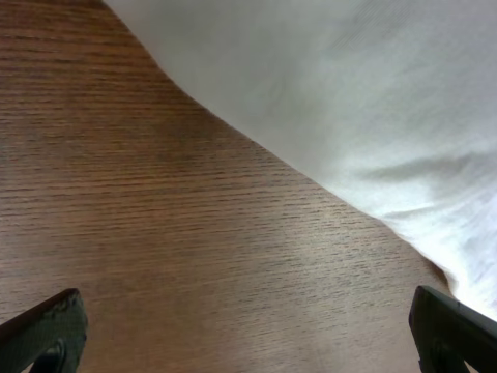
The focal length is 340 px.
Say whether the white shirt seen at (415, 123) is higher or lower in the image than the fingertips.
higher
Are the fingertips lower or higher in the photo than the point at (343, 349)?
higher
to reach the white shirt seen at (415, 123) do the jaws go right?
yes
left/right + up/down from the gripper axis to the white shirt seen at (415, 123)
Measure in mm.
71 to the right; 34 up
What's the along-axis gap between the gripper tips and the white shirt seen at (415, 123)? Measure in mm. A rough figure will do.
70
